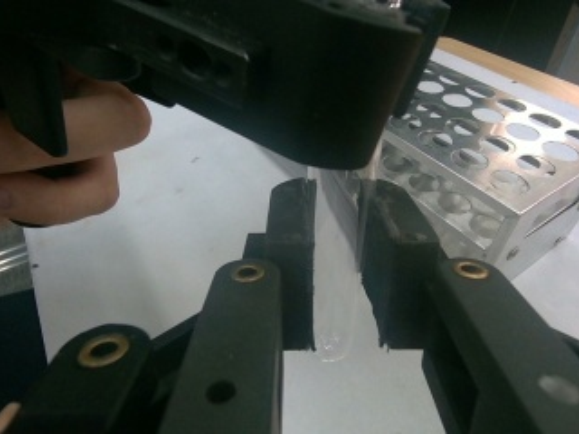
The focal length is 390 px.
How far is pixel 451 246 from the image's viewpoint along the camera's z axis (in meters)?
0.216

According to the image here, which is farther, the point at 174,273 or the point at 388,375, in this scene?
the point at 174,273

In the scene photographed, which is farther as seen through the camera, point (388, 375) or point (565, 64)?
point (565, 64)

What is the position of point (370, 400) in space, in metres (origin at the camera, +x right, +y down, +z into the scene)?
(0.038, 0.087, 0.183)

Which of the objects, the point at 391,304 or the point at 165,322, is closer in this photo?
the point at 391,304

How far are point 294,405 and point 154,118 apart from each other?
301 mm

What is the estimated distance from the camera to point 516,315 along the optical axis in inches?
2.37

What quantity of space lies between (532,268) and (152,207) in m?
0.258

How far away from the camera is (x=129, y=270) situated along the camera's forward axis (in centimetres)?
24.6

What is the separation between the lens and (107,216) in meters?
0.283

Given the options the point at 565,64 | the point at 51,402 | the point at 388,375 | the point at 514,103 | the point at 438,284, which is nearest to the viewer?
the point at 51,402

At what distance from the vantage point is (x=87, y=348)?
5.9cm

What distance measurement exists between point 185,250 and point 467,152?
179 millimetres

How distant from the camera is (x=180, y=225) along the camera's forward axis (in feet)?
0.900

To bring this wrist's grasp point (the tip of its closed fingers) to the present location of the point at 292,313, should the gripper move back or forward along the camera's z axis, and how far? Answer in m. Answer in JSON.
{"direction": "back", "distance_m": 0.031}

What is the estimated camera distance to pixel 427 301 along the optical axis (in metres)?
0.078

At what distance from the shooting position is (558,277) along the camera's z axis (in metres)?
0.232

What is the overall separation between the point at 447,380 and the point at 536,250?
192 mm

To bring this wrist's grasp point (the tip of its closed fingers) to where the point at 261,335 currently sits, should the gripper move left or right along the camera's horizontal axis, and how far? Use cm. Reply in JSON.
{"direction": "left", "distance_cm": 1.8}

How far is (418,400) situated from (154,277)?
0.162 m

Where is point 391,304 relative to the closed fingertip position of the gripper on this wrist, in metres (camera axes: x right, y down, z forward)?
(0.007, 0.011, -0.033)

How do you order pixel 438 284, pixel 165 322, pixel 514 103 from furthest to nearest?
pixel 514 103, pixel 165 322, pixel 438 284

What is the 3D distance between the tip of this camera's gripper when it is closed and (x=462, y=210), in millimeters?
116

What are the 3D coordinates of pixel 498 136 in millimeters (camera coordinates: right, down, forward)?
(117, -45, 214)

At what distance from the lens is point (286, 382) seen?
0.628 feet

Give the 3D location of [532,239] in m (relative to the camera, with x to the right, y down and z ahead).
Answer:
(0.131, 0.012, 0.205)

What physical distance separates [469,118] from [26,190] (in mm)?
222
